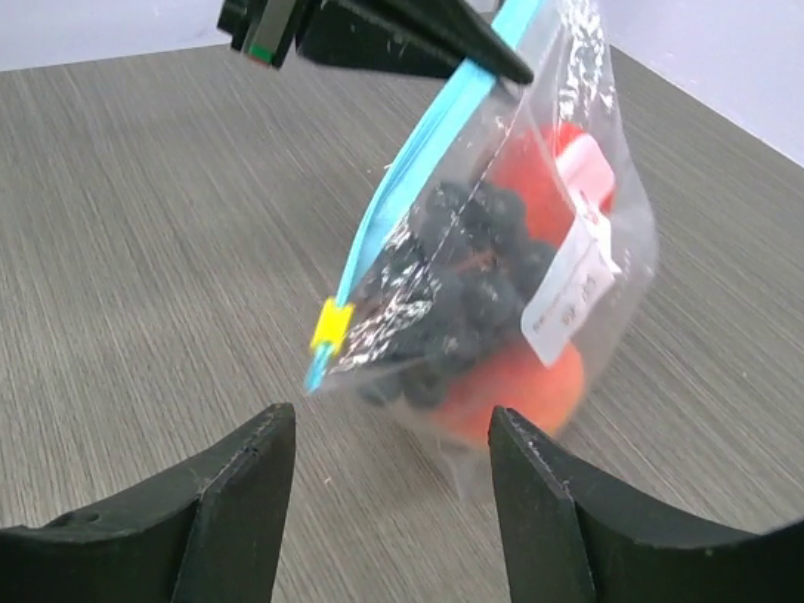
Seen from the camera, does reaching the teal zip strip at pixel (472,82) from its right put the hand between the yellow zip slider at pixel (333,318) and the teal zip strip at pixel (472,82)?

no

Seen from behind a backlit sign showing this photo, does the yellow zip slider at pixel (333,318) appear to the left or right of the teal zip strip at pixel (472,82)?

right

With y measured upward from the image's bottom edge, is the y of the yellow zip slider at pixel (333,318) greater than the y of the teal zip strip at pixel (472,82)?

no

